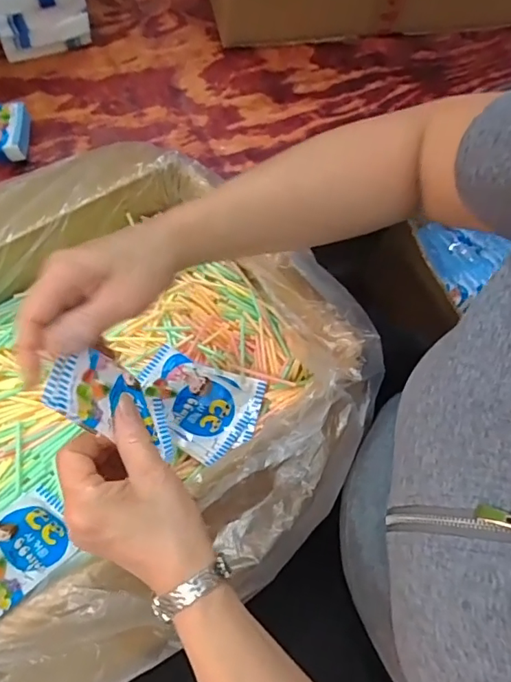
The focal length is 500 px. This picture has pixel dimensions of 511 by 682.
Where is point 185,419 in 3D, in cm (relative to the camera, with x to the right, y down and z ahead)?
(-6.3, 7.0, 44.0)

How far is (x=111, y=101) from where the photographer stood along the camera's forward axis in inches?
24.18

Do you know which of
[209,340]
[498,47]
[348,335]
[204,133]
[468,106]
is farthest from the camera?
[498,47]

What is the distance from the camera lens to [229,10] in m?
0.72

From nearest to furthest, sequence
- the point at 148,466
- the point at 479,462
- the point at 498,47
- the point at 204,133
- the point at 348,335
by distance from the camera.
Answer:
the point at 479,462
the point at 148,466
the point at 348,335
the point at 204,133
the point at 498,47

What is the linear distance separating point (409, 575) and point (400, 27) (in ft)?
2.33

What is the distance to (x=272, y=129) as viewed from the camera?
61.4cm

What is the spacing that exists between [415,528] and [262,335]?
0.25 meters

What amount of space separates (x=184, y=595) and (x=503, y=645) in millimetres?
159

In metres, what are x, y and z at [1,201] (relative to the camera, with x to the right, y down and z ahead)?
(-0.256, -0.139, 0.489)

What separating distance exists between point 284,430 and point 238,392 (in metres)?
0.09

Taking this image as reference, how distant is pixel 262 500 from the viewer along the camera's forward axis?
0.38 metres

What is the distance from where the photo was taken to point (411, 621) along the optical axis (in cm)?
25.3

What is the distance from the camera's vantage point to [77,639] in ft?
1.06

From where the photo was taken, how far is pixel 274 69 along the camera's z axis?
0.67 m

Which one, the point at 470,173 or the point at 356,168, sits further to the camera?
the point at 356,168

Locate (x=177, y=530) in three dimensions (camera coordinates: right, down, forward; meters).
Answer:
(-0.046, 0.110, 0.286)

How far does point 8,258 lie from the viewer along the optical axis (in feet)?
1.46

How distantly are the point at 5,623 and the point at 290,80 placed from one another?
0.65 meters

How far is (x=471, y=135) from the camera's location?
311 millimetres

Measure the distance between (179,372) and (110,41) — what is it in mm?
487

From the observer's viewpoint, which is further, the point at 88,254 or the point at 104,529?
the point at 88,254

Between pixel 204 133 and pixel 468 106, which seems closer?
pixel 468 106
